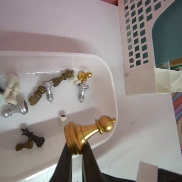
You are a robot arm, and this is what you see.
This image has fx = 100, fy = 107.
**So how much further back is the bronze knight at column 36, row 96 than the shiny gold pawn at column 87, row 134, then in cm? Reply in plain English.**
The depth of the bronze knight at column 36, row 96 exceeds that of the shiny gold pawn at column 87, row 134 by 9.2 cm.

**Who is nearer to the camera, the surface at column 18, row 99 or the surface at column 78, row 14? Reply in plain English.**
Between the surface at column 18, row 99 and the surface at column 78, row 14, the one more in the foreground is the surface at column 18, row 99.

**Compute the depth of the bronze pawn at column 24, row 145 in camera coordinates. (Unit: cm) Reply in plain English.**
The z-distance from the camera to the bronze pawn at column 24, row 145 is 17.1 cm.

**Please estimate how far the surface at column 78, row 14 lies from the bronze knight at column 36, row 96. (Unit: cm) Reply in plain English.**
Taking depth into account, the surface at column 78, row 14 and the bronze knight at column 36, row 96 are 23.2 cm apart.

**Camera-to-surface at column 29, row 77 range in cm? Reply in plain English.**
The estimated depth of the surface at column 29, row 77 from the camera is 18.6 cm.

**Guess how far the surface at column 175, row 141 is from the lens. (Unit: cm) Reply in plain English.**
Along the camera's viewing axis, the surface at column 175, row 141 is 52.8 cm out.

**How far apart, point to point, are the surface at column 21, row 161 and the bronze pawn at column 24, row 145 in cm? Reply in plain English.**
Going straight from the surface at column 21, row 161 to the bronze pawn at column 24, row 145 covers 2.3 cm.

